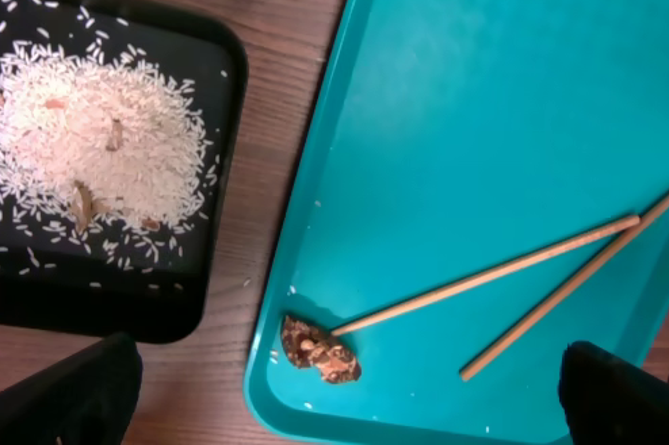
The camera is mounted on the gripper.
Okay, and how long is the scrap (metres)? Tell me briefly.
It comes to about 0.063 metres.
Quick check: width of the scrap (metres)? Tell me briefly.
0.024 metres, roughly.
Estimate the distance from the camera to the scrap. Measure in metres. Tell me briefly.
Roughly 0.297 metres.
